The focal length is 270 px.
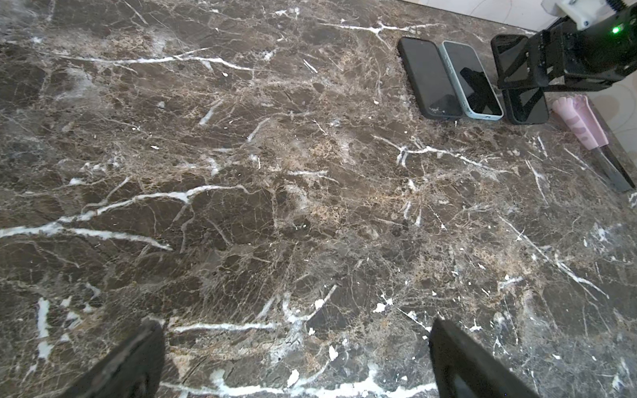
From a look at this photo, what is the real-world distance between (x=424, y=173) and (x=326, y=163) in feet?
0.450

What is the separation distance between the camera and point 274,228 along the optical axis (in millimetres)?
264

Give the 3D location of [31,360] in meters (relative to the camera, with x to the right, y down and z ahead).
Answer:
(-0.197, 0.104, 0.174)

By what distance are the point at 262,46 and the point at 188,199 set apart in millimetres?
223

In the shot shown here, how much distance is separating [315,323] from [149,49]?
13.01 inches

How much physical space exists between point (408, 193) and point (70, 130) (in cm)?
36.2

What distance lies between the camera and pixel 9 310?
0.177 metres

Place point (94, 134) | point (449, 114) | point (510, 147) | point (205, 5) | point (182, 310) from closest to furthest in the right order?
point (182, 310) < point (94, 134) < point (205, 5) < point (449, 114) < point (510, 147)

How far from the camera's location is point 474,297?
0.317 m

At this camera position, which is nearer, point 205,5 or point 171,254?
point 171,254

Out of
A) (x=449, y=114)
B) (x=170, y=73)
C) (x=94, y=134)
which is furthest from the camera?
(x=449, y=114)

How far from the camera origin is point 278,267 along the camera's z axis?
0.253m

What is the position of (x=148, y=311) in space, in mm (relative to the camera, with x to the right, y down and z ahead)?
(-135, 83, 207)

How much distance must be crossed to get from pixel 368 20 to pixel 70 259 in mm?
499

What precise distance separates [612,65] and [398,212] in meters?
0.312

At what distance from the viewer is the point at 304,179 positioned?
29.5 centimetres

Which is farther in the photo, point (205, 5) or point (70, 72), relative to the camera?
point (205, 5)

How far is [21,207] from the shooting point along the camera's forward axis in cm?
19.9

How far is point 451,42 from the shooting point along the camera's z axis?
48.4 centimetres

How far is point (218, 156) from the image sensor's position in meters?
0.270

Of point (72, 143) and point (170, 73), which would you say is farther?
point (170, 73)

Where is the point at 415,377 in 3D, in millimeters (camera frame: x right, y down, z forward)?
(88, 153, 262)

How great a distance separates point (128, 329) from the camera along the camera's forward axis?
198mm
